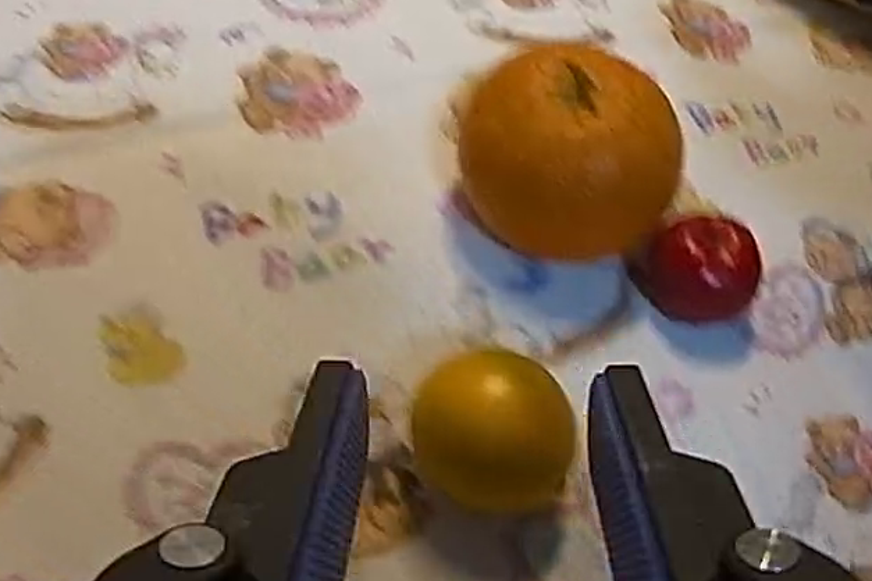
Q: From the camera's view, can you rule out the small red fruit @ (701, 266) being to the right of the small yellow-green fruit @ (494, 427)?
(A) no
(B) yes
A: (A)
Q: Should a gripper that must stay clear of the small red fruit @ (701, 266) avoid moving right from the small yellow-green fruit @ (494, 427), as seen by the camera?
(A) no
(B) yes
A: (B)
